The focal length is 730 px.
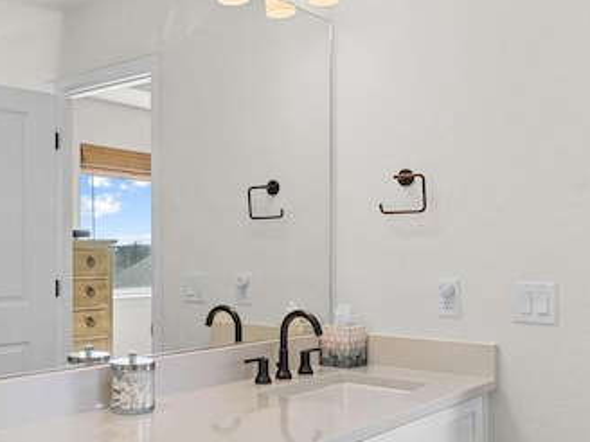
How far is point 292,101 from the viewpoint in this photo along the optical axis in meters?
2.49

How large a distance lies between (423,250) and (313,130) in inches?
21.7

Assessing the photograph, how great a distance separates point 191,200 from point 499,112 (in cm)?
93

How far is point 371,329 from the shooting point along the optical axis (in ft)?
7.98

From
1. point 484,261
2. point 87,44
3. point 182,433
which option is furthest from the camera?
point 484,261

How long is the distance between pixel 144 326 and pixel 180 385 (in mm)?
194

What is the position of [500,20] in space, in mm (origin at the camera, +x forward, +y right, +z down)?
(2239, 590, -574)

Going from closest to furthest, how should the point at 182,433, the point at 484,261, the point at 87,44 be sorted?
the point at 182,433
the point at 87,44
the point at 484,261

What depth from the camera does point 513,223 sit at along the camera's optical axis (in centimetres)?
218

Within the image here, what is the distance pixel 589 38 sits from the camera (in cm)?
209

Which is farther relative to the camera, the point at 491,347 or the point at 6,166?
the point at 491,347

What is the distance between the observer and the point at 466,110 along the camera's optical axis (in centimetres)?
227

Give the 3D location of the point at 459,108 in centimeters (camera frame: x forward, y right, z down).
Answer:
(229, 49, -33)

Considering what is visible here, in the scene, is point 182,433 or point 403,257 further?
point 403,257

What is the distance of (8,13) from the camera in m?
1.68

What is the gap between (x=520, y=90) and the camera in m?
2.19

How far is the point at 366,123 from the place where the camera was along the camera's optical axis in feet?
8.13

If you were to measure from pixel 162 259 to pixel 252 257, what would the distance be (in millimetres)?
368

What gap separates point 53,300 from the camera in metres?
1.73

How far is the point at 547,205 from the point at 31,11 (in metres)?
1.45

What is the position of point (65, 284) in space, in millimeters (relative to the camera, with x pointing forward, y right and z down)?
(1777, -570, 158)

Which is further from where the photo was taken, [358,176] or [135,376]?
[358,176]

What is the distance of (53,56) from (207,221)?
0.69m
